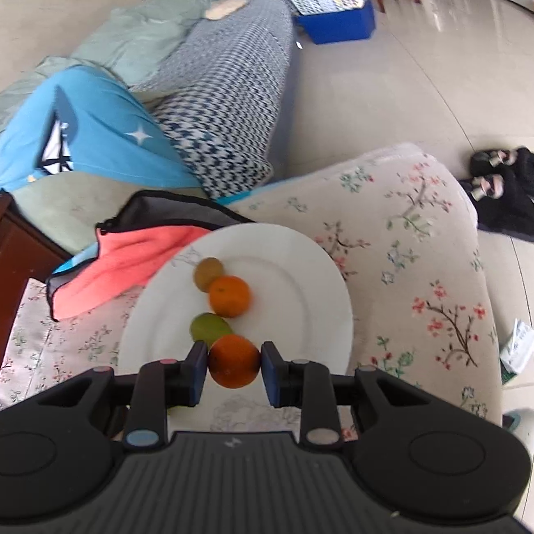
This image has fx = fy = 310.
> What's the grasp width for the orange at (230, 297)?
32 millimetres or so.
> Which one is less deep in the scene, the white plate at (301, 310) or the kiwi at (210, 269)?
The white plate, it seems.
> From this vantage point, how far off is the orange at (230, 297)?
I'd estimate 224 millimetres.
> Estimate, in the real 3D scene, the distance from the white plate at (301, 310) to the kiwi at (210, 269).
About 81 millimetres, straight-line.
